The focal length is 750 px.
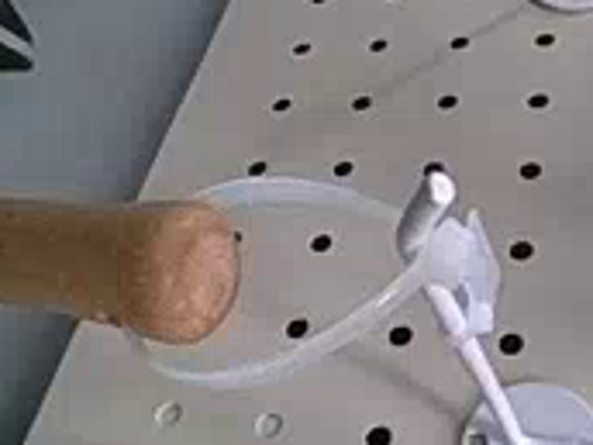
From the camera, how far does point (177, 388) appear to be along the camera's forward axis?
20.3cm

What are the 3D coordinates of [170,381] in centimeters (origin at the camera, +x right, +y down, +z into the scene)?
(-3.4, 4.4, 20.5)

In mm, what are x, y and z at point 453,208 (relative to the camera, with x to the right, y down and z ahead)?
(46, -4, 216)

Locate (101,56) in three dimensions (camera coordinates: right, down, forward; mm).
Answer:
(-88, -75, 365)

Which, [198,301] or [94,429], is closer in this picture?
[198,301]

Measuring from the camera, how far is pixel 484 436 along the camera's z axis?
0.552ft

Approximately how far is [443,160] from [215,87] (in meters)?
0.095

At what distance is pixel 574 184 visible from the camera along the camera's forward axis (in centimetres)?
20.8

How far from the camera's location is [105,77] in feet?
1.162

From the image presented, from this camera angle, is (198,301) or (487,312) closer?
(198,301)

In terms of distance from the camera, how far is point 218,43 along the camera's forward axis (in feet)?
0.974

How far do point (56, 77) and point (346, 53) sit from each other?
15.7cm

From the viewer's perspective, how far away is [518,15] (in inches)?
10.23

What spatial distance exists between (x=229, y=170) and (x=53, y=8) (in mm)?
203

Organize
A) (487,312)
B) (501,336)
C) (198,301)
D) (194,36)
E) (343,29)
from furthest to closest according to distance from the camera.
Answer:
(194,36), (343,29), (501,336), (487,312), (198,301)

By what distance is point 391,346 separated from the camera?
0.631ft

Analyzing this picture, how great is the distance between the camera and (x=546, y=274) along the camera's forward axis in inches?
7.59

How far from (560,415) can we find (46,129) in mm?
259

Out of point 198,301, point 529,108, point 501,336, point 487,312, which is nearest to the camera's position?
point 198,301

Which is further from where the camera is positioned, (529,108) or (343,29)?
(343,29)

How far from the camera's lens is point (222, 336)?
0.209m

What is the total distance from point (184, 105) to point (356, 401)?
0.139 m
